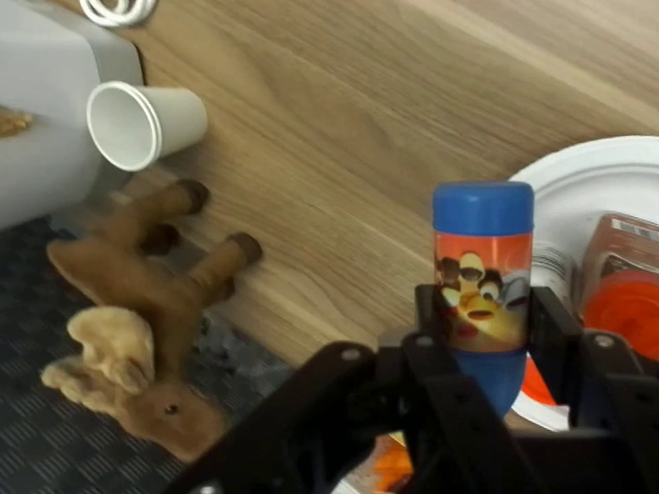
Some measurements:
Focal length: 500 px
- width (the cartoon label at x=482, y=263): 1 in
- more remote of the cartoon label at x=482, y=263 and the orange lid at x=634, y=309: the orange lid
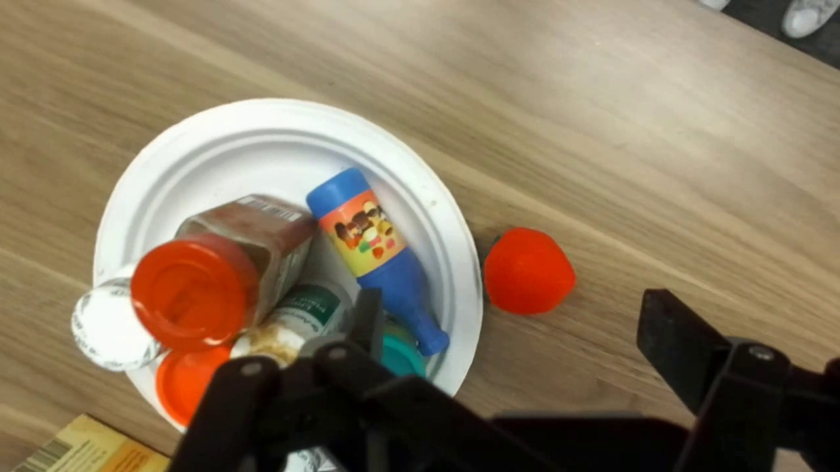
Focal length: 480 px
- more remote of the orange lid at x=193, y=280 and the white plate: the white plate
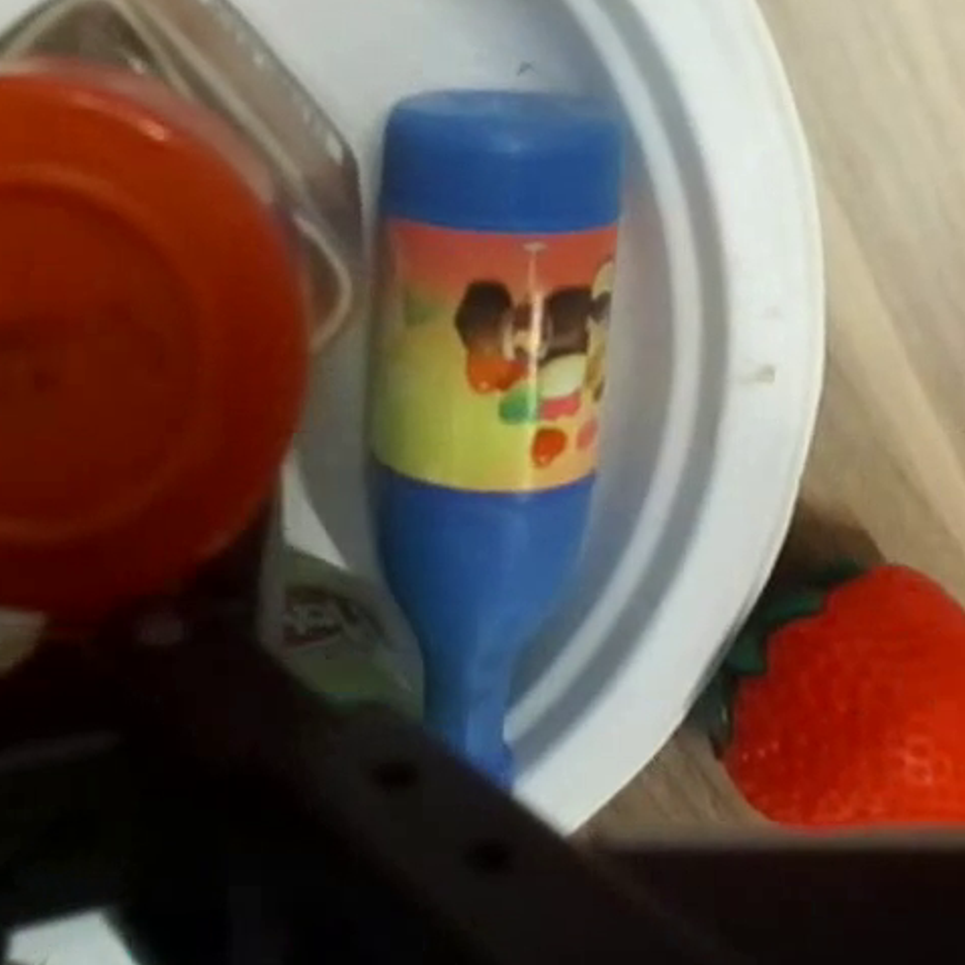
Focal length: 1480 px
- more remote of the orange lid at x=29, y=300 and the cartoon label at x=488, y=294: the cartoon label
